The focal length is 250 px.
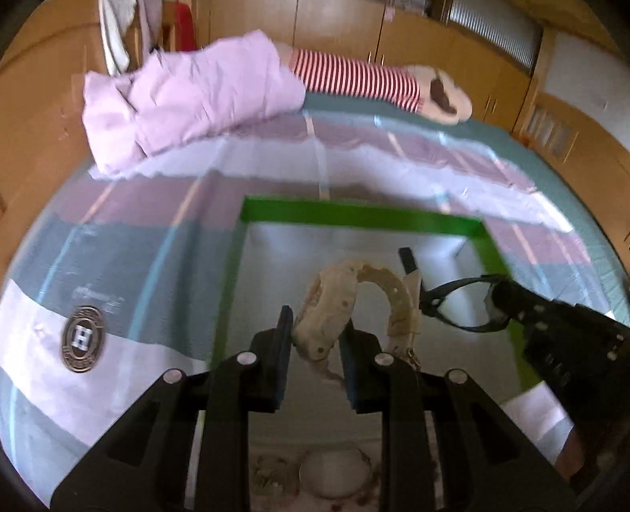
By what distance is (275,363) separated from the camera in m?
0.075

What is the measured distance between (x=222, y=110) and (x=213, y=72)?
0.378ft

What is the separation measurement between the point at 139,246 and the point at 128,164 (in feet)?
0.765

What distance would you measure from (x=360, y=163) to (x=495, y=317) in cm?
35.3

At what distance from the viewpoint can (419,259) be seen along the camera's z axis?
0.286 m

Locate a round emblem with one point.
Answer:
[81, 339]

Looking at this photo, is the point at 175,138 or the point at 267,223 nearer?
the point at 267,223

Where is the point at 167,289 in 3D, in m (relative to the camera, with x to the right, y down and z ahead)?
(-0.154, 0.036, 0.223)

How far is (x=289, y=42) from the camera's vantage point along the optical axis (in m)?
0.757

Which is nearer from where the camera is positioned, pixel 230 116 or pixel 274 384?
pixel 274 384

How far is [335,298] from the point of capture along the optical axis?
99 mm

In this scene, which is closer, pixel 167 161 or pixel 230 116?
pixel 167 161

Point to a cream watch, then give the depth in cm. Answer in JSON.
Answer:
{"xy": [393, 288], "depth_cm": 12.0}

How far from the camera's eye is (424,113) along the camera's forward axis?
0.737 metres

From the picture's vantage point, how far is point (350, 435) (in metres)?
0.160

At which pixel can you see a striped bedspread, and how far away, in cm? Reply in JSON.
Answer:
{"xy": [114, 256], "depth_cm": 23.6}

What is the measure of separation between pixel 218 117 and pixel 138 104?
7.77 inches

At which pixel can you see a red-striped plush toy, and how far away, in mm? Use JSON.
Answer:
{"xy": [354, 79], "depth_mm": 730}

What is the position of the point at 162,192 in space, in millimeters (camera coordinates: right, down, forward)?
(-237, -97, 320)

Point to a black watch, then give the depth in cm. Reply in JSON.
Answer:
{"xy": [449, 306], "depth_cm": 24.8}

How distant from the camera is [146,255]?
9.67 inches

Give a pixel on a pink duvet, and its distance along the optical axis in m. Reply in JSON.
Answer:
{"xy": [186, 97], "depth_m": 0.372}

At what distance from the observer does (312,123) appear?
0.525 m
